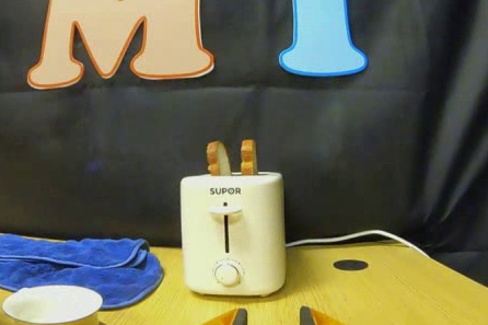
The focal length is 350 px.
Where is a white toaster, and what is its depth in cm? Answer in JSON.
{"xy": [230, 204], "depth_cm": 42.0}
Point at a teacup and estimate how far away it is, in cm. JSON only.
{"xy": [50, 310], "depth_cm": 24.0}
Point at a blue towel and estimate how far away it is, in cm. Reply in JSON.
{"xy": [108, 266], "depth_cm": 47.1}
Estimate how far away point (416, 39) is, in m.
0.648
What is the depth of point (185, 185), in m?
0.439
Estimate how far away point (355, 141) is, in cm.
66.0
